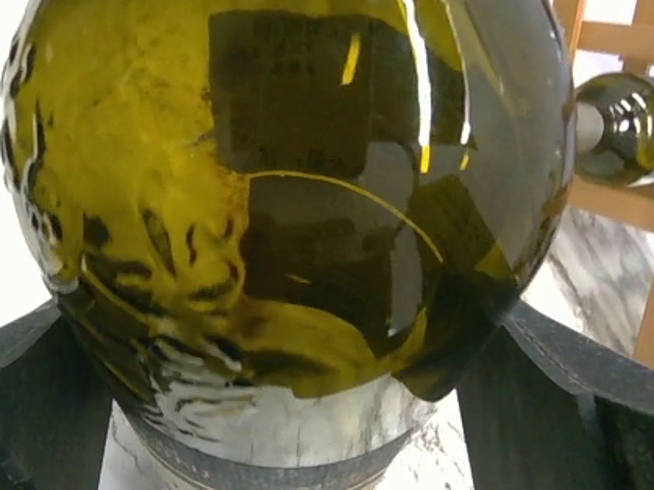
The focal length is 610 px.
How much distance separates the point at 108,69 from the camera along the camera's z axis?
62 millimetres

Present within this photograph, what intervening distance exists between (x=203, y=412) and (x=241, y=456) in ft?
0.050

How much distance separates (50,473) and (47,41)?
69 millimetres

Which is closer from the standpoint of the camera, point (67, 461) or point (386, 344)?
point (386, 344)

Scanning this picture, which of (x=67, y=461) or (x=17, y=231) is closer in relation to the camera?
(x=67, y=461)

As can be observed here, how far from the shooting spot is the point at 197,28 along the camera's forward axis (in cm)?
5.9

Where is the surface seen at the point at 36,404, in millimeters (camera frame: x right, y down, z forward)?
(-44, 24, 94)

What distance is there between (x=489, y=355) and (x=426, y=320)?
0.041 meters

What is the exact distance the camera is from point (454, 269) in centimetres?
7.1

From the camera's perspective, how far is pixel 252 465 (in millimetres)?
98

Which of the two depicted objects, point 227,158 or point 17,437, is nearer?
point 227,158

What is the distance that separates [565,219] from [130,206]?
45.0cm

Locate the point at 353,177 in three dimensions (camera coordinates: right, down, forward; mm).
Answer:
(3, -7, 62)

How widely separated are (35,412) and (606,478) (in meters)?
0.079

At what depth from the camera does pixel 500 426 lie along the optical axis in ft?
0.344

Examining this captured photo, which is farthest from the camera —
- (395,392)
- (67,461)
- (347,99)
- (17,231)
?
(17,231)

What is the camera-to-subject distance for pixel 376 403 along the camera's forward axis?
0.275 feet

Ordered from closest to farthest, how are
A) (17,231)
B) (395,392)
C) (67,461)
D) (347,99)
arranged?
(347,99), (395,392), (67,461), (17,231)

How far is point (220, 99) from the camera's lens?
2.36 inches

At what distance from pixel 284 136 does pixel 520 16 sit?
3.0 cm

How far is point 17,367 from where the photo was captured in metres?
0.089

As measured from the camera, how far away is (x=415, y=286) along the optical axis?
0.070 meters

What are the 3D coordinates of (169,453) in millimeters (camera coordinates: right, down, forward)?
(-27, 36, 107)
